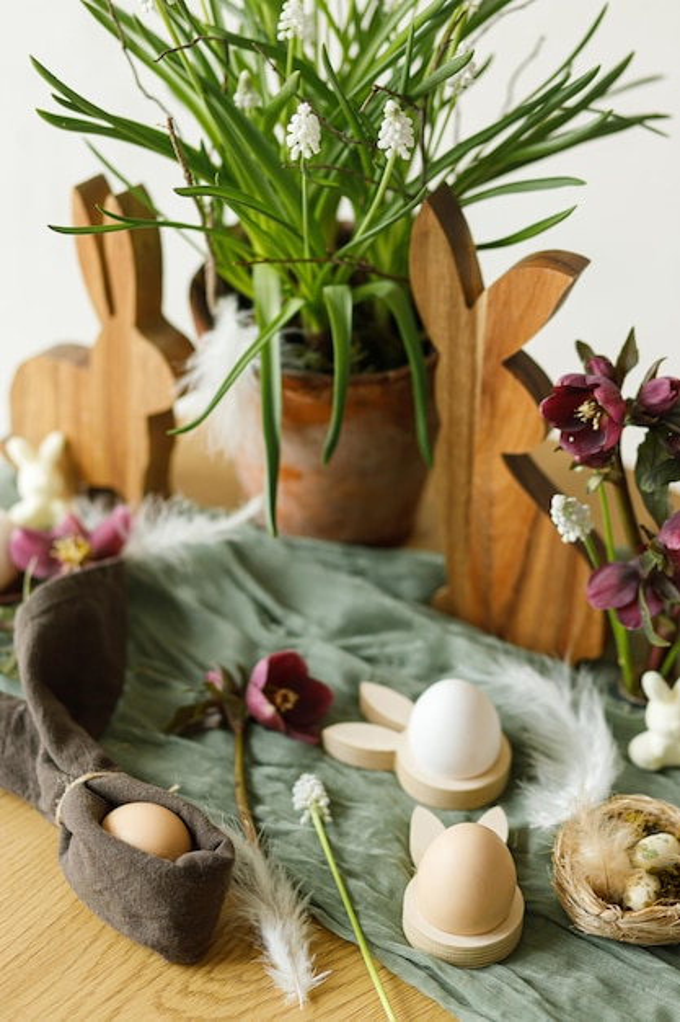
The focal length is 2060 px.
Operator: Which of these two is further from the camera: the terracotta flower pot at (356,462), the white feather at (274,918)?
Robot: The terracotta flower pot.
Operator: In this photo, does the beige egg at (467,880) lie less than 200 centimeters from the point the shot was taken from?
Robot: Yes.
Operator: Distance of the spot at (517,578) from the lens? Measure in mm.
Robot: About 1068 millimeters.
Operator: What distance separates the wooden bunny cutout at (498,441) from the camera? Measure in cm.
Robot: About 103.7 centimeters.
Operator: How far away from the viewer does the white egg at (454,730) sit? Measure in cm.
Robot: About 96.0 centimeters.
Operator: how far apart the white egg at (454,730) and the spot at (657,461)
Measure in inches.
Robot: About 6.2 inches.
